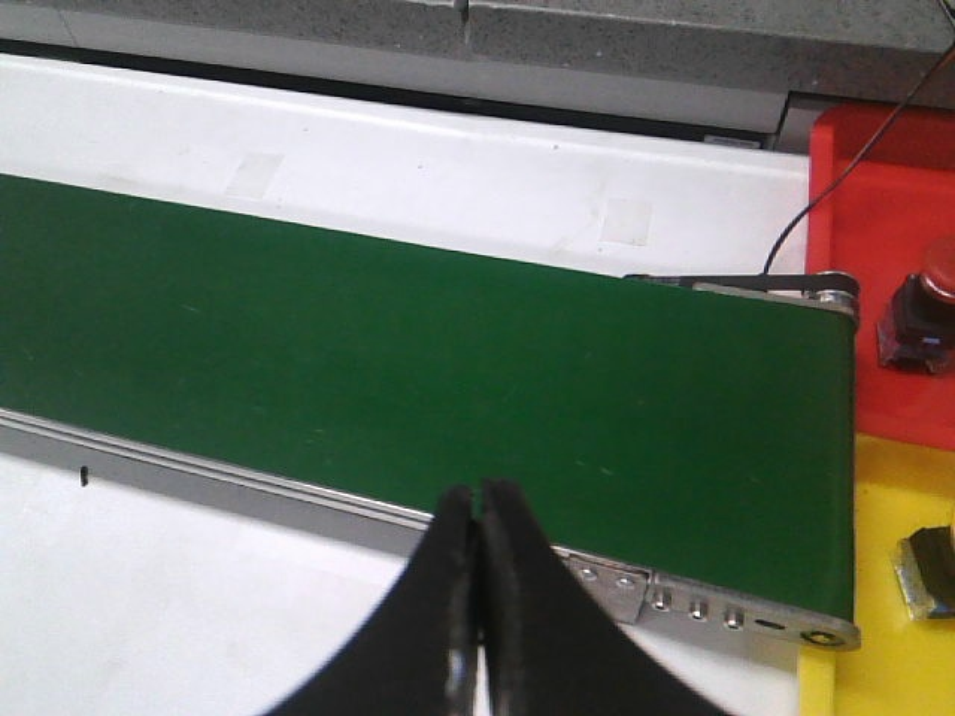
- Does reaching the red tray seen at (870, 231) mean moving the hand left or right? Tell me briefly.
- From what I can see, right.
- If the gripper moves 700 mm in the direction it points, is it still short of the red tray seen at (870, 231), or not? (yes/no)
- No
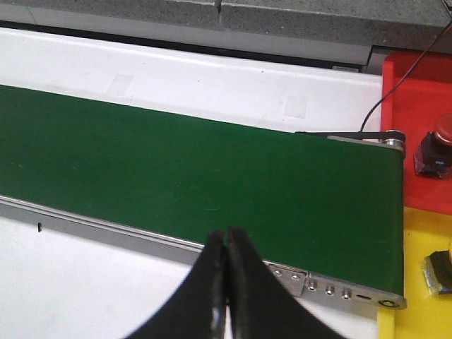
- Does reaching the red button seen at (443, 123) mean moving the hand left or right? Tell me briefly.
- From what I can see, right.
- If the gripper moves 350 mm in the direction it points, is it still short of the red button seen at (443, 123), or not? (yes/no)
- No
